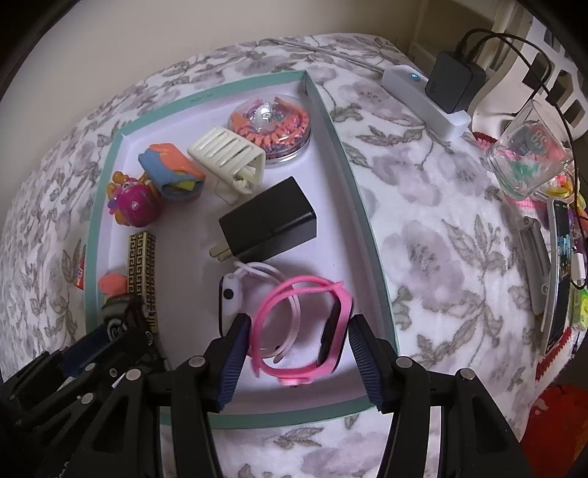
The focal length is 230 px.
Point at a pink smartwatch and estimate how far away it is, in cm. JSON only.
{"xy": [325, 364], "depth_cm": 11.3}
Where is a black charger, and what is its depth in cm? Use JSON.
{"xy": [278, 220], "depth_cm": 12.1}
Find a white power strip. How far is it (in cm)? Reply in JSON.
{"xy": [405, 83], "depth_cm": 18.1}
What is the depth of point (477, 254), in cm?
15.5
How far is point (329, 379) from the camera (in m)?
0.137
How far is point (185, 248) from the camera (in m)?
0.162
